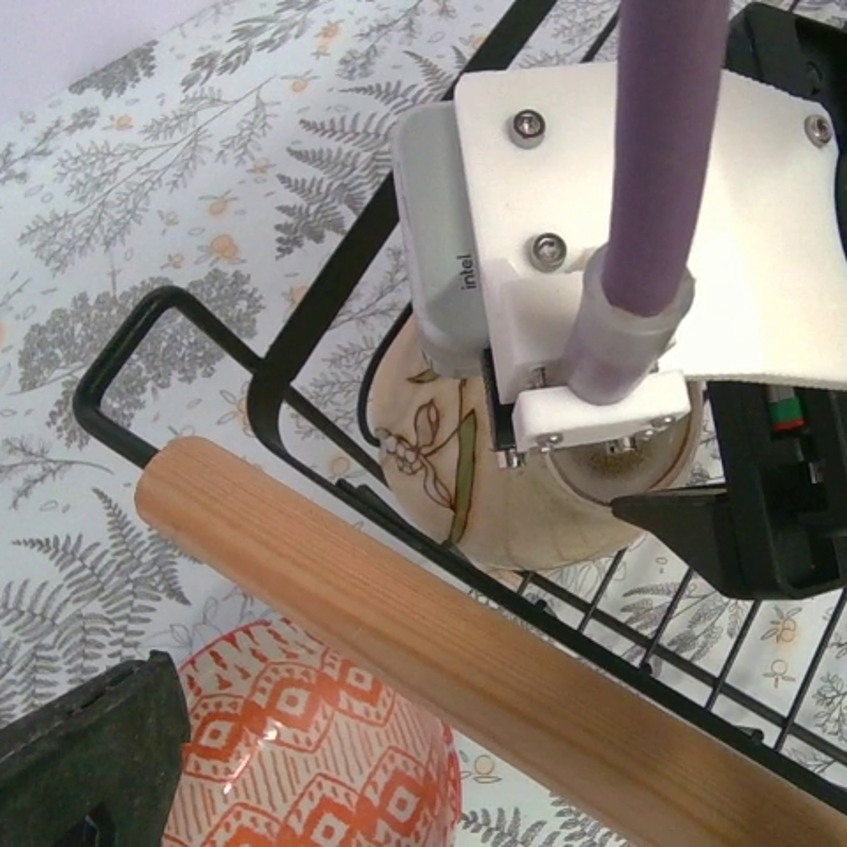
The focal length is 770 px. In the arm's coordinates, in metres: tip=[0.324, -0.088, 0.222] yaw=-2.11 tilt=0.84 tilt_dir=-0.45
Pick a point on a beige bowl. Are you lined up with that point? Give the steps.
Beige bowl: pixel (442, 468)
Where the gripper would land if lowered vertically: (599, 725)
Offset right in the image ≈ -0.042 m
Offset up in the image ≈ 0.073 m
Image right, in the arm's axes = (cos(yaw), sin(yaw)) = (cos(-2.11), sin(-2.11)) = (-0.513, -0.858)
Image up, in the arm's axes = (-sin(yaw), cos(yaw)) = (0.858, -0.513)
Move = offset right × image right + offset up × image up = -0.042 × (-0.513, -0.858) + 0.073 × (0.858, -0.513) = (0.084, -0.001) m
Target = tip + move = (0.324, -0.088) + (0.084, -0.001) = (0.408, -0.089) m
Length of the move = √(0.084² + (-0.001)²) = 0.084 m
Lined up (within 0.02 m)? 0.084 ≥ 0.02, so no
